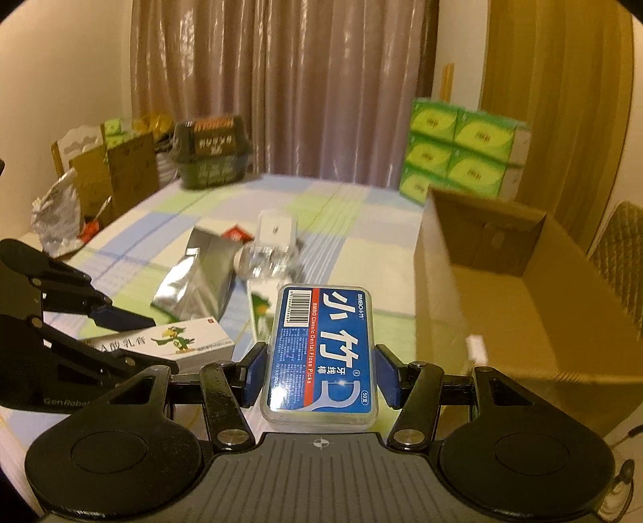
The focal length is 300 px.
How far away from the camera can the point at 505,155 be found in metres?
0.443

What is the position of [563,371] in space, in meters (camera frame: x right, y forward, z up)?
(0.315, 0.280, -0.120)

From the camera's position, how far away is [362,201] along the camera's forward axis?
0.670 meters

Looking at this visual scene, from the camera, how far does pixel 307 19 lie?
1087mm

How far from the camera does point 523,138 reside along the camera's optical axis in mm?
432

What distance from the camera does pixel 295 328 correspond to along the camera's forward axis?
14.3 centimetres

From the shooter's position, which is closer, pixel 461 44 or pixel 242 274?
pixel 242 274

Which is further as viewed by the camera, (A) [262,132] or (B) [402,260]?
(A) [262,132]

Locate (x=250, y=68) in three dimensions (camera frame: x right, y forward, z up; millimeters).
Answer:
(-359, 1259, 1089)

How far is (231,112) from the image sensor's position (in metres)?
1.414

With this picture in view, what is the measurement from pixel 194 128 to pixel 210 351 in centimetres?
59.0

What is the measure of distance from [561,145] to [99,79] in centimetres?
231.7

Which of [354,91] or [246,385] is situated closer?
[246,385]

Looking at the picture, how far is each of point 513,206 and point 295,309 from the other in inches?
15.95

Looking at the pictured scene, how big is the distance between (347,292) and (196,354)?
4.90 inches

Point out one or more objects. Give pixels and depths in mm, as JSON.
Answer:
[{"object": "cardboard box", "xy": [523, 290], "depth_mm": 423}, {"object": "blue floss-pick case", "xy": [322, 354], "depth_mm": 133}]

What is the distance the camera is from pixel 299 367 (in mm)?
129

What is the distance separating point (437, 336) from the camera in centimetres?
23.5
